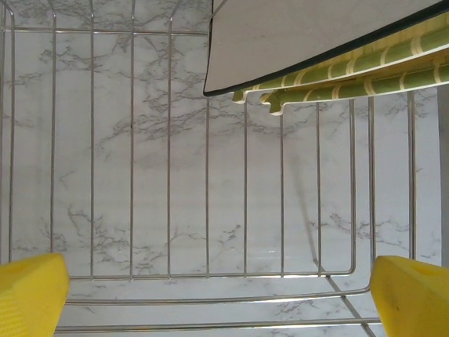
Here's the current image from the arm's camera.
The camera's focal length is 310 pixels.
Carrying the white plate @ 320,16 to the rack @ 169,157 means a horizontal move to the left in the frame.
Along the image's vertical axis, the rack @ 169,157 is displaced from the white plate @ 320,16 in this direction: down.
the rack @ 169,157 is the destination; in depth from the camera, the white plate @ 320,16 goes farther
